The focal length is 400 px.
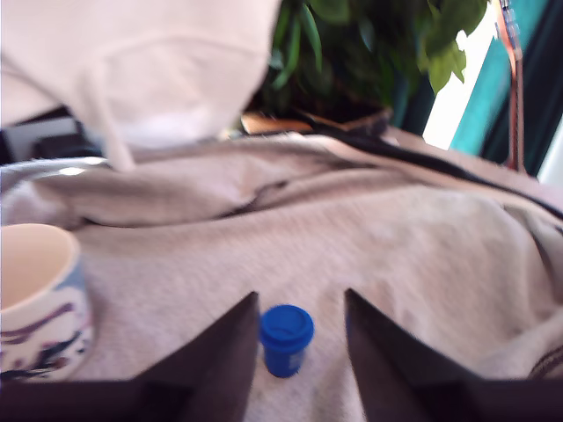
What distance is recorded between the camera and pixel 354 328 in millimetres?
113

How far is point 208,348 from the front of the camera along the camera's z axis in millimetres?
93

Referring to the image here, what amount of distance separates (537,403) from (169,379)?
6.3cm

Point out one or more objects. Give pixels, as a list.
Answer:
- capsule (286, 338)

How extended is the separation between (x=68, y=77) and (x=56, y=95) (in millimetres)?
20

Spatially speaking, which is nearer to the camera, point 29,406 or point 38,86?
point 29,406

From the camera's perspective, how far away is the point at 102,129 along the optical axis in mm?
400

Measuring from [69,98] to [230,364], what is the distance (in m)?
0.36

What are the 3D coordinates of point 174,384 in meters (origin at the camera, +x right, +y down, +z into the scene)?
(-0.020, 0.032, 0.073)

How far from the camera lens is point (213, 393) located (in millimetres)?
86

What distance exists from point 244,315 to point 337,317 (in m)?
0.21

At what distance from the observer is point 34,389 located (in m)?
0.06

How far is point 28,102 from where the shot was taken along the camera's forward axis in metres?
0.36

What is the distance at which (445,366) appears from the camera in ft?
0.27

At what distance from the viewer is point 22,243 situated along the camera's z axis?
28.4cm

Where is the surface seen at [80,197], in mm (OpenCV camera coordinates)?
(-218, -13, 429)

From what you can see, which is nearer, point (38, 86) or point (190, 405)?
point (190, 405)

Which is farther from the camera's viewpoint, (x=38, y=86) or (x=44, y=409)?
(x=38, y=86)
